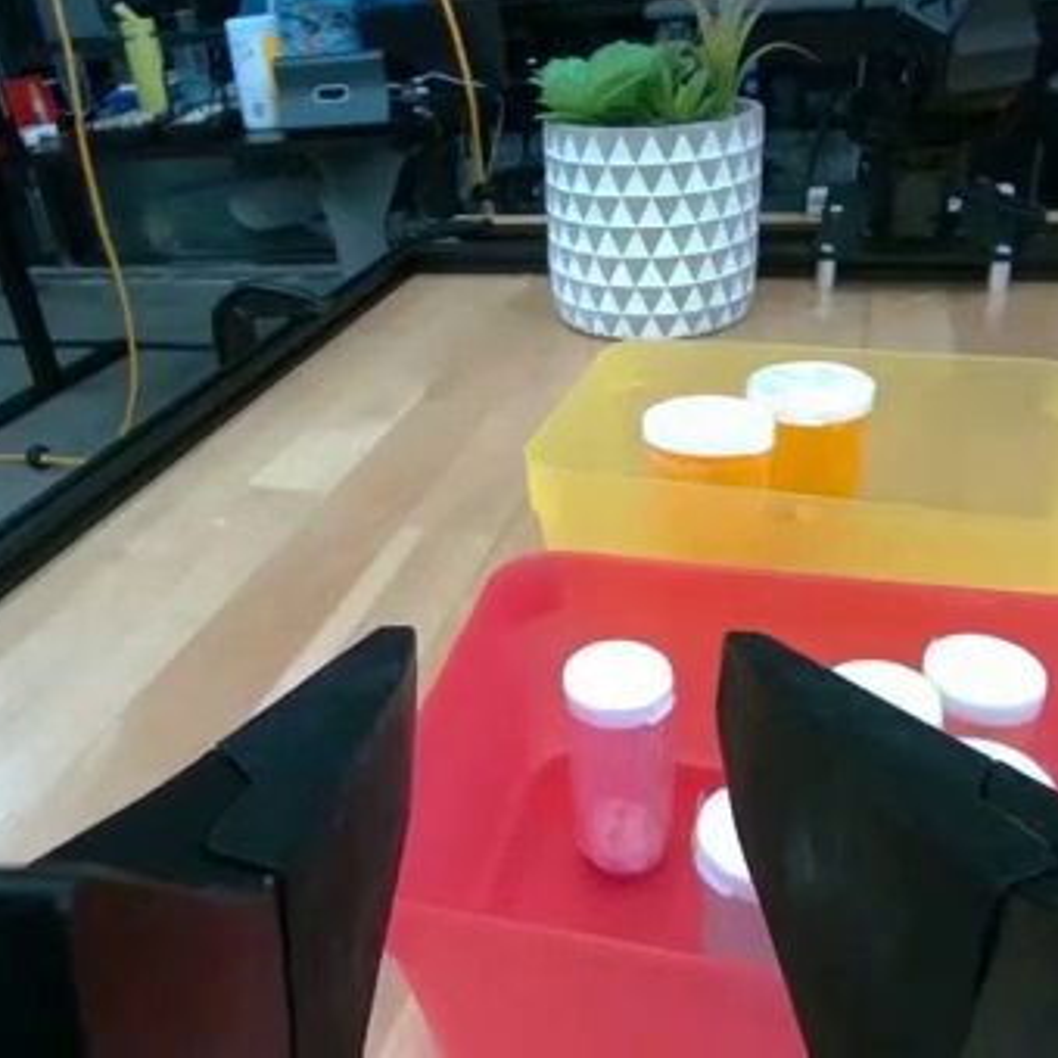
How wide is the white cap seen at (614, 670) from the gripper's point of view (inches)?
1.0 in.
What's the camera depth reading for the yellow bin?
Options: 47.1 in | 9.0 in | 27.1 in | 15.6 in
15.6 in
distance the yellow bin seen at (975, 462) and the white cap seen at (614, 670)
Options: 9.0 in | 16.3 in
9.0 in
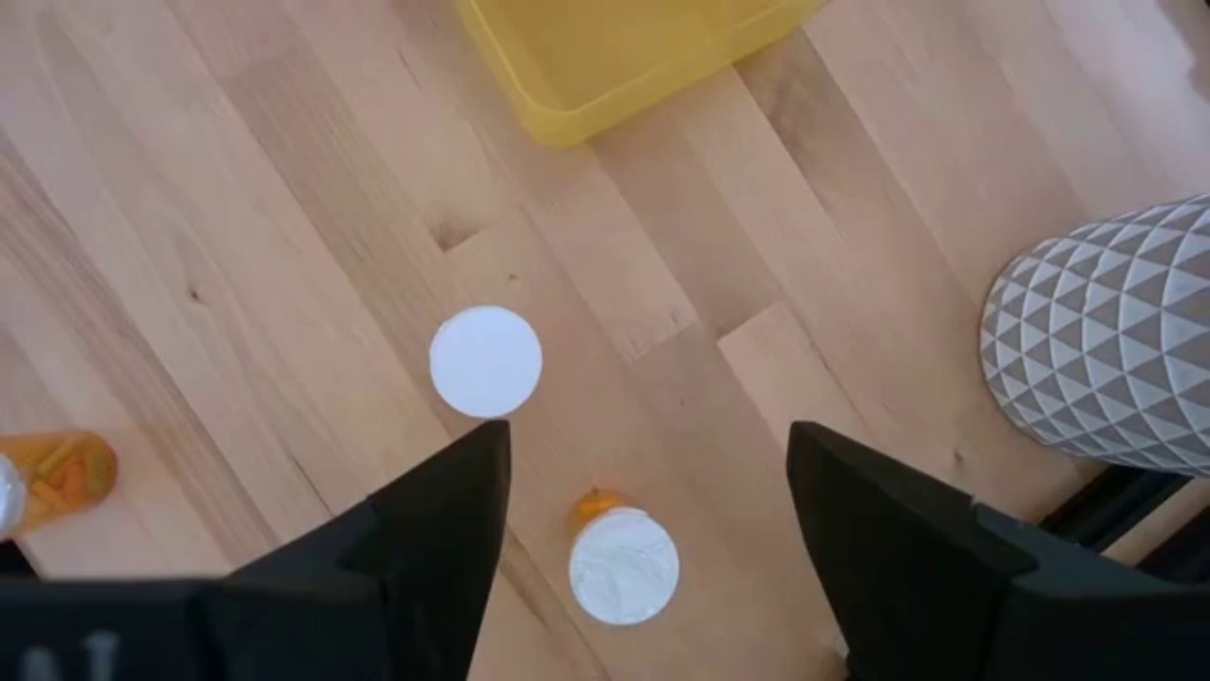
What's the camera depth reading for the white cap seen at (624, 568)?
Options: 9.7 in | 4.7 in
9.7 in
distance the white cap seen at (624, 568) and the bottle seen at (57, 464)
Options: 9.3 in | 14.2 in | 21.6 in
9.3 in
